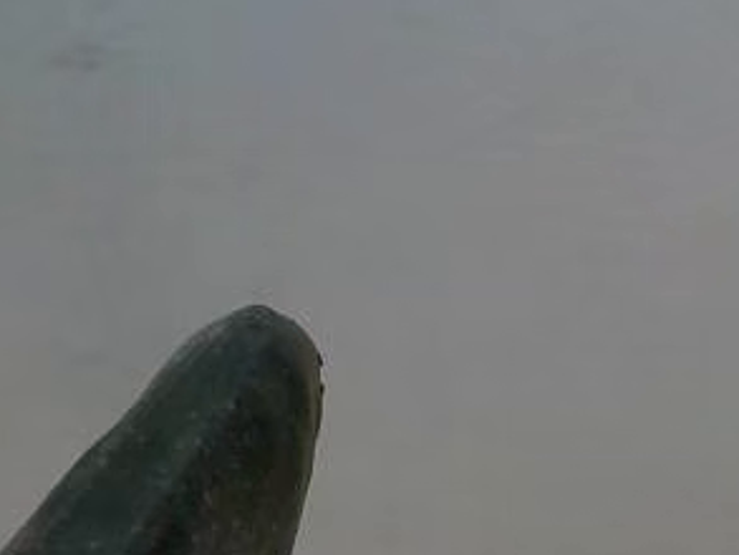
Which has the larger depth value, the spot at pixel (712,177) or the spot at pixel (142,515)?
The spot at pixel (712,177).
how far away is the spot at pixel (142,515) from the spot at pixel (382,11)
Roughly is fine.
55 centimetres.
quick q: the spot at pixel (631,162) farther from cam than the spot at pixel (424,536)? True or false?
False.
I'd like the distance from the camera to the spot at pixel (382,11). Roughly is fine.
59 centimetres.
How much distance separates the camera from the spot at pixel (651,21)? Roughly is fine.
59 centimetres.
The spot at pixel (646,162) — depth? Roughly is fine.
64 centimetres.
